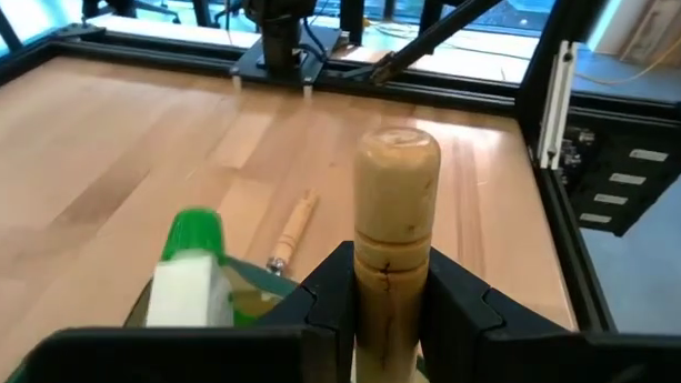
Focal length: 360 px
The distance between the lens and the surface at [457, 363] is 0.065 m.
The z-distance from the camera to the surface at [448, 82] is 0.532 m.
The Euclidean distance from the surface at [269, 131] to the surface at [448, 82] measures 0.276 m.
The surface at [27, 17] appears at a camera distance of 2.744 m.
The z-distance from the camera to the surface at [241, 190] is 0.379 m.
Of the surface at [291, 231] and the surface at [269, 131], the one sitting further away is the surface at [269, 131].
